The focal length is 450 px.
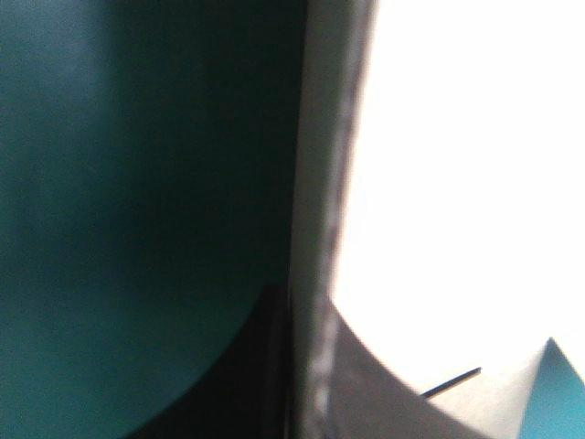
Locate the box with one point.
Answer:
[324,183]

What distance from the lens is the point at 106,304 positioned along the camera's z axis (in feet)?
0.439

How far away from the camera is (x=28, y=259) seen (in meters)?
0.120

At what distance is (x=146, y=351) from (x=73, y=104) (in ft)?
0.262

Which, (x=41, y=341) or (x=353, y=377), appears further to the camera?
(x=41, y=341)

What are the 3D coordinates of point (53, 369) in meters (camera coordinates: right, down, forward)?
(-0.069, 0.051, 0.134)

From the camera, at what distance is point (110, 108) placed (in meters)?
0.117

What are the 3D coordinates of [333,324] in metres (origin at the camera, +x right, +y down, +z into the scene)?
(0.009, 0.026, 0.093)

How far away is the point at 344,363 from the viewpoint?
0.259 ft

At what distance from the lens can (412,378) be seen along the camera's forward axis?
0.184 m

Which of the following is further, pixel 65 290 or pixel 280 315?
pixel 65 290

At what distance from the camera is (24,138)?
110mm

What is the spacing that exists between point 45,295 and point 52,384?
0.099 feet

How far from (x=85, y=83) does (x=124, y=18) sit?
19mm

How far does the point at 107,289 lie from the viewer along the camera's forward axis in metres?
0.133

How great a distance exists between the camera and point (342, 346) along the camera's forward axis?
8.5cm

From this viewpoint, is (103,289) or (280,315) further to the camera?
(103,289)
